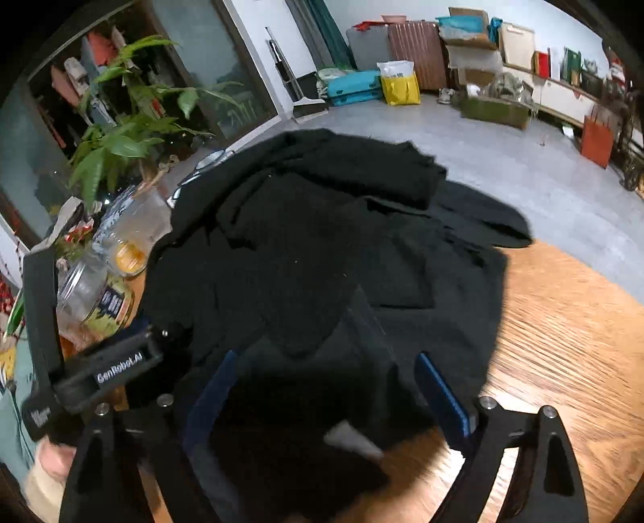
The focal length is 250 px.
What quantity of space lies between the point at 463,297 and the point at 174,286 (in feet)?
0.854

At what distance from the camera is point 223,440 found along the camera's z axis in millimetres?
139

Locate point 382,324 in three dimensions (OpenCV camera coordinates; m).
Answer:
(0.039, 0.030, 0.160)

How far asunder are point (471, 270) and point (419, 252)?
0.042 m

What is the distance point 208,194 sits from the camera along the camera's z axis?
0.242 metres

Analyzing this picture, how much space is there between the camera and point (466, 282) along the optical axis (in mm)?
157

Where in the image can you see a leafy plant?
(121, 141)

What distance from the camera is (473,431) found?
0.205ft

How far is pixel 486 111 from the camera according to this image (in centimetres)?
98.0

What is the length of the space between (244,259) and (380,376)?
154 millimetres

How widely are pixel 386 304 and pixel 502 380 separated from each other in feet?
0.334

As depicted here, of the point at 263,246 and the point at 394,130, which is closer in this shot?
the point at 263,246

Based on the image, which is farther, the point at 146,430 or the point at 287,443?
the point at 287,443

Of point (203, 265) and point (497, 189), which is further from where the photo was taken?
point (497, 189)

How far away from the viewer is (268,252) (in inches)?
8.44

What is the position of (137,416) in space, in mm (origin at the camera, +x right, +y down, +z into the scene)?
(-75, 55, 67)

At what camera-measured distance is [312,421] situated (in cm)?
13.9

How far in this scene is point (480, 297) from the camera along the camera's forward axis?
149 mm

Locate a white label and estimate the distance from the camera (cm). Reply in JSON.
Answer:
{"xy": [350, 439], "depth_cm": 12.8}
